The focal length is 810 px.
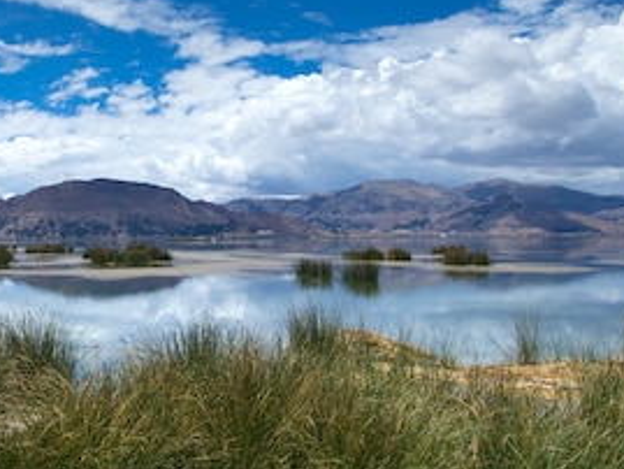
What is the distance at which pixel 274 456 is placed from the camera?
17.5 ft

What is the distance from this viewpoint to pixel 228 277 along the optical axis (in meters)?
26.7

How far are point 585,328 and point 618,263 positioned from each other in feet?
85.6

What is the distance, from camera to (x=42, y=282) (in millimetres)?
24031

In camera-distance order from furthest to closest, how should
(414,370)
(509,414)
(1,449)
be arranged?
(414,370) → (509,414) → (1,449)

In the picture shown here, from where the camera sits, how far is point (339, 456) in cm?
529

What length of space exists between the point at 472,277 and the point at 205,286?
9.57 m

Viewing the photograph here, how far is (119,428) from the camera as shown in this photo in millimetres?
5169

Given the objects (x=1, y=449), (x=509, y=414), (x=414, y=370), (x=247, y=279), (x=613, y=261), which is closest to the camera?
(x=1, y=449)

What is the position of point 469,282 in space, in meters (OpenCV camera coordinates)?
(4.59, 1.45, 26.01)

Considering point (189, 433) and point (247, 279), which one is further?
point (247, 279)

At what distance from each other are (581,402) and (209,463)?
2.84 metres

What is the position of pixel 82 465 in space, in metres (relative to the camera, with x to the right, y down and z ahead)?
(-1.46, 1.48, 5.03)

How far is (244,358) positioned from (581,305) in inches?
569

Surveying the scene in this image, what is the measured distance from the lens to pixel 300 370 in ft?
21.2

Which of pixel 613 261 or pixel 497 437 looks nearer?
pixel 497 437

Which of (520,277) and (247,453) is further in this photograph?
(520,277)

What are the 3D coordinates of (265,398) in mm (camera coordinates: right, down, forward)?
(-331, 1111, 5562)

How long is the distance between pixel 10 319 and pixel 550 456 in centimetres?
721

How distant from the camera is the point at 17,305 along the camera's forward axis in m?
17.0

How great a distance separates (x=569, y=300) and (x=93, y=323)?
11436 mm

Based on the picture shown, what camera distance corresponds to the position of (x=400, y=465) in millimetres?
5335

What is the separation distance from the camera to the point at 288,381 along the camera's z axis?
6.01 m
